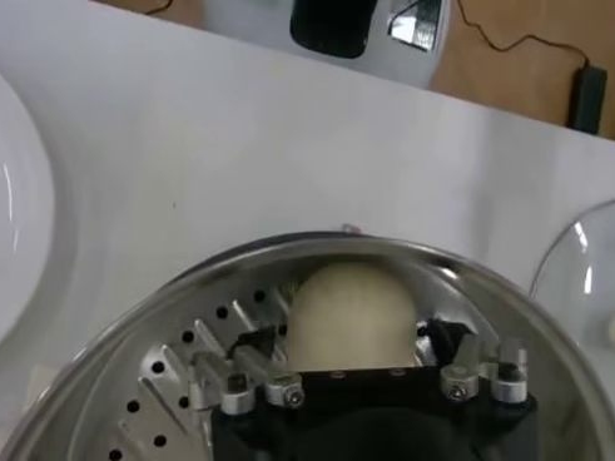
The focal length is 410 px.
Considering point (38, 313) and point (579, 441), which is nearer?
point (579, 441)

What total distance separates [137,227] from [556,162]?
0.425 m

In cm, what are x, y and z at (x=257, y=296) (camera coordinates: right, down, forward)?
(-3.0, 4.0, 25.1)

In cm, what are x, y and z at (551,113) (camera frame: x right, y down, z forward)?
(73.3, -35.1, 119.5)

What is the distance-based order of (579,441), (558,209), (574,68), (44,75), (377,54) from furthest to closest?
(574,68)
(377,54)
(558,209)
(44,75)
(579,441)

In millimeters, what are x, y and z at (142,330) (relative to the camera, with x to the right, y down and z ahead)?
(-87, 52, 221)

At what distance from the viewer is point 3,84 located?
32.8 centimetres

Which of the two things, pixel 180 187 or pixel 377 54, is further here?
pixel 377 54

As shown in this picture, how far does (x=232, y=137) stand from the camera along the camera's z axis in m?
0.379

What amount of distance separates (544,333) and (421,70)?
859 mm

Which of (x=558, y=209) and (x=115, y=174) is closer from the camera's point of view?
(x=115, y=174)

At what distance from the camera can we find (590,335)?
16.58 inches

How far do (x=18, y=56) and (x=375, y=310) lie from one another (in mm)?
353

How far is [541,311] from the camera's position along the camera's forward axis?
20.1 cm

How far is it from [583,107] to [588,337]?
103.6 cm

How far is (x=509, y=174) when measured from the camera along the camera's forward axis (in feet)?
1.375

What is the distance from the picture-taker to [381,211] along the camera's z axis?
1.308 ft

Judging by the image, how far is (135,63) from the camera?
0.364 metres

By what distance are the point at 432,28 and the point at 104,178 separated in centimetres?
84.8

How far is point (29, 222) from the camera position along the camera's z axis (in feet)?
1.117

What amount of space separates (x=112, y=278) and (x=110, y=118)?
138 mm

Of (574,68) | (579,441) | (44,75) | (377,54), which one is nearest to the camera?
(579,441)

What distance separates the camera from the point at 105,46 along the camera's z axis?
360mm
